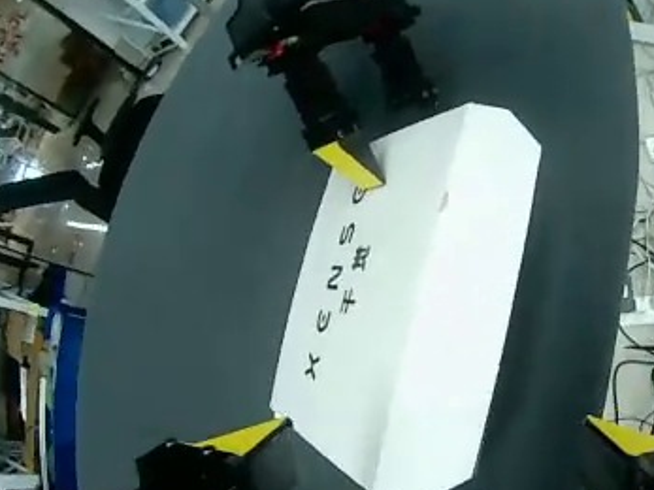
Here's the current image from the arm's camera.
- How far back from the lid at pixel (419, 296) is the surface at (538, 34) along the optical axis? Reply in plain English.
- I'd say 133 mm.
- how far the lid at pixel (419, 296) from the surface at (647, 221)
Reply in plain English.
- The distance is about 964 mm.
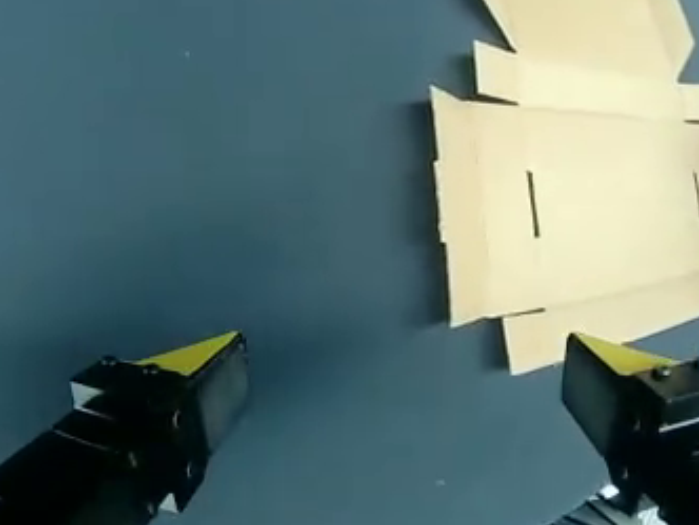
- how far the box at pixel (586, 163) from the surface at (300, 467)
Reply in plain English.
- The distance is about 280 mm.
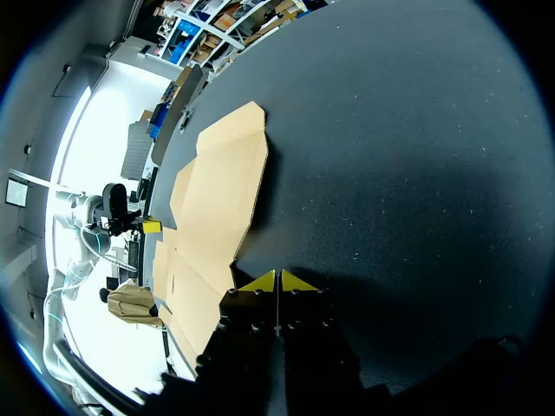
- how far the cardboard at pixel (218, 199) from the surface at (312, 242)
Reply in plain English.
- The distance is about 136 mm.
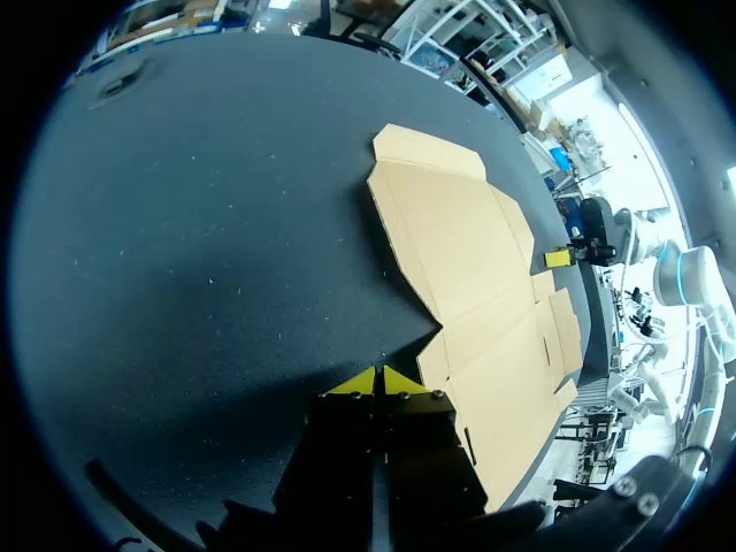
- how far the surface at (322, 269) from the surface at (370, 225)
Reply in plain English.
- The distance is about 49 mm.
